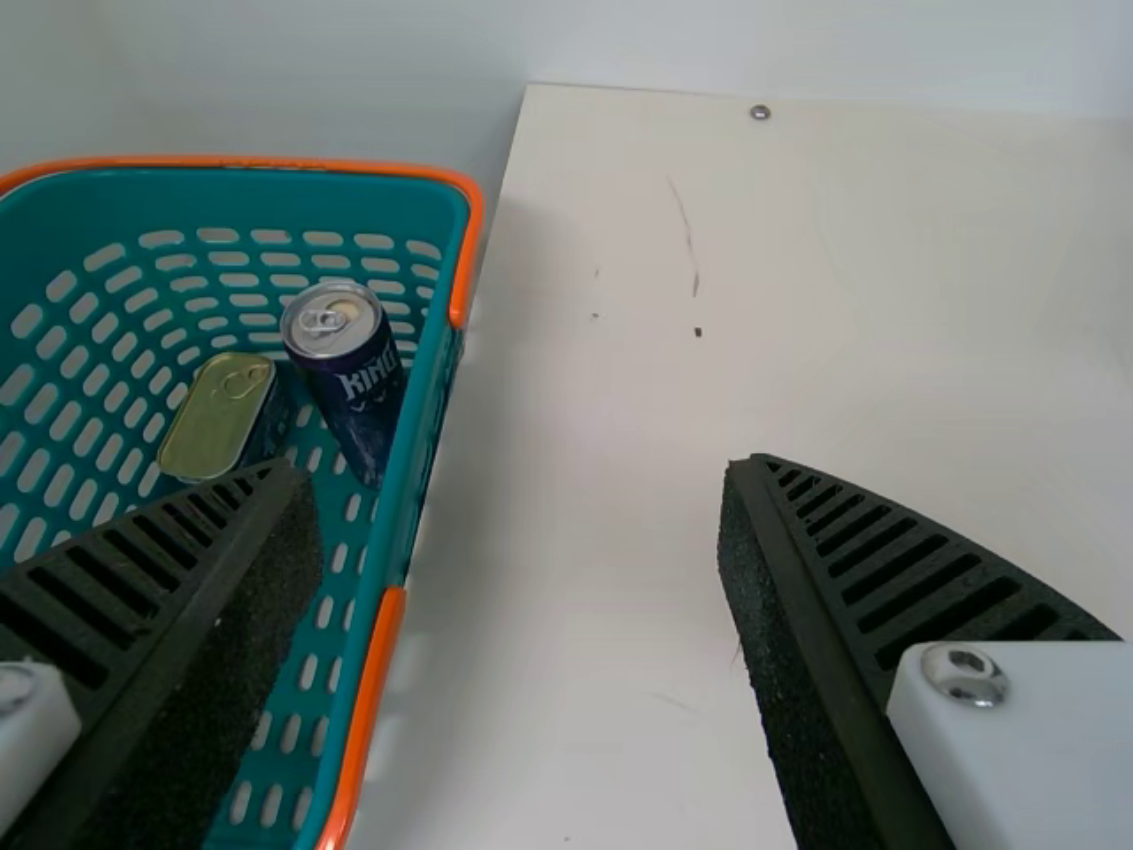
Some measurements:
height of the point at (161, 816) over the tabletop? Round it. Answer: 22 cm
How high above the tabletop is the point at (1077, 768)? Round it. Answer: 24 cm
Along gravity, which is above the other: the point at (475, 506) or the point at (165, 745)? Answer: the point at (165, 745)
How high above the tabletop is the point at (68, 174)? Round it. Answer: 5 cm
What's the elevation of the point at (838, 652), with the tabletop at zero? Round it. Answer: 22 cm
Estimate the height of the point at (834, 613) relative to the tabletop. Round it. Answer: 22 cm
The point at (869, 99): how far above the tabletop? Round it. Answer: 0 cm
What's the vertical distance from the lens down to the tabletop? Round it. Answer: 30 cm
